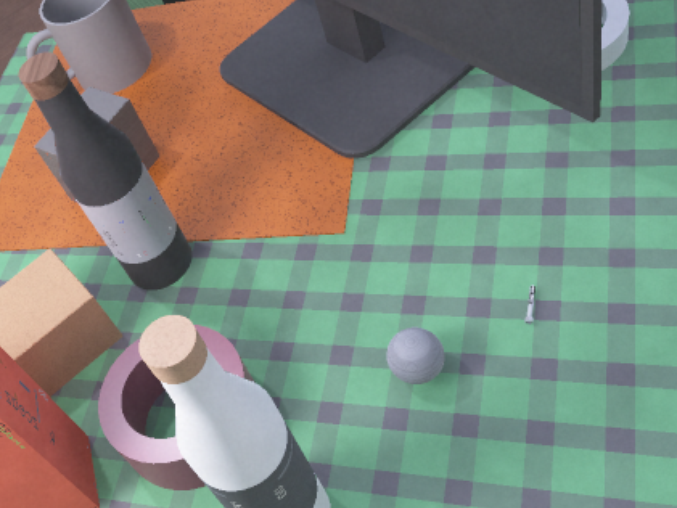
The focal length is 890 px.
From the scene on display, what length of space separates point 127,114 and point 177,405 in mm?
407

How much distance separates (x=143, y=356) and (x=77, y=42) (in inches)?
21.30

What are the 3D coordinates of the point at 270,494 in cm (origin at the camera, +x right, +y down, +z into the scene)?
(-3.9, 13.9, 51.5)

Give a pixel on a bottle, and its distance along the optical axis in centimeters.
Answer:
(237,442), 47.3 centimeters

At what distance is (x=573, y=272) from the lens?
676mm

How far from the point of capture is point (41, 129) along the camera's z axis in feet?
3.000

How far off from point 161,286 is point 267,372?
133 millimetres

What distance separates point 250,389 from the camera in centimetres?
48.5

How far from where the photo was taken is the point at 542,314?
26.02 inches

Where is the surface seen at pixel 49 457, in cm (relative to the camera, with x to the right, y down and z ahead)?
(-19.4, 13.7, 57.6)

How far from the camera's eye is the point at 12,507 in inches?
23.53

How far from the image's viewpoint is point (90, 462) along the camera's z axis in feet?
2.156

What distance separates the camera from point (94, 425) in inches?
26.84

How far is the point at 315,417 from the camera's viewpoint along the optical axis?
64.8 cm
